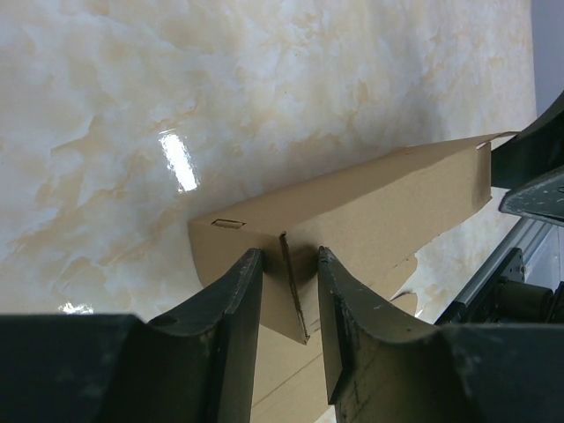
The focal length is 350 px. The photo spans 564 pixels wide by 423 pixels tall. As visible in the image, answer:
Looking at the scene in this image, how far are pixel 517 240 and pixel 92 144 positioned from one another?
601 millimetres

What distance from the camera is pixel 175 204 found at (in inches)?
7.81

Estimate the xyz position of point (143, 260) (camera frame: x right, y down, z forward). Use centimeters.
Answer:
(-7.9, 2.7, 18.9)

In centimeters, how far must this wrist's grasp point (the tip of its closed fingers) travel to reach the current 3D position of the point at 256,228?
1.9

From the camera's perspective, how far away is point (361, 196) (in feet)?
0.543

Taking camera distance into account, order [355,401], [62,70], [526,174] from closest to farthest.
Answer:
1. [355,401]
2. [62,70]
3. [526,174]

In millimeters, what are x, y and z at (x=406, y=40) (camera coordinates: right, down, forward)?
(114, -164, 325)

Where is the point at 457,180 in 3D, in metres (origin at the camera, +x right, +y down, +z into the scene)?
(0.113, -0.021, 0.225)

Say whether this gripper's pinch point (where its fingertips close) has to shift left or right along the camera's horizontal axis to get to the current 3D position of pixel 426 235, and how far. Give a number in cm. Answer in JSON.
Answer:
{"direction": "right", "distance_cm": 8.3}

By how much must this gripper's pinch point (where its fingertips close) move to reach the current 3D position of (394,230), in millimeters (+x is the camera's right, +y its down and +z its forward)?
(57, -9, 35)

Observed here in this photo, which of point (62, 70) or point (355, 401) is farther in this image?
point (62, 70)

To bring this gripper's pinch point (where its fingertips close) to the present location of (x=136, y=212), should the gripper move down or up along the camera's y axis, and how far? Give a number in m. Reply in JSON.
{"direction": "up", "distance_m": 0.019}

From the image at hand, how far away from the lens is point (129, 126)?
17.9 cm

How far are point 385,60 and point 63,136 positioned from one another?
0.263 m

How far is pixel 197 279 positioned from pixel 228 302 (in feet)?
0.433

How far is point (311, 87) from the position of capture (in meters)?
0.255

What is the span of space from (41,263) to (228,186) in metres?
0.106

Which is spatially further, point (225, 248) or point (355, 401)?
point (225, 248)

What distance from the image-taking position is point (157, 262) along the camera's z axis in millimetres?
194

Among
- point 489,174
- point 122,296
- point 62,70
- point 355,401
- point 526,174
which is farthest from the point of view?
point 526,174

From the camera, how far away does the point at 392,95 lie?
0.318m

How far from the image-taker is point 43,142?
0.515 ft

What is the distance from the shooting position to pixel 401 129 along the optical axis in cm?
33.0

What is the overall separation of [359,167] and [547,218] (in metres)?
0.131

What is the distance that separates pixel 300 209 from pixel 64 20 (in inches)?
5.54

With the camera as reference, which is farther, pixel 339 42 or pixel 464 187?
pixel 339 42

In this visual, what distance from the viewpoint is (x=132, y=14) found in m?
0.176
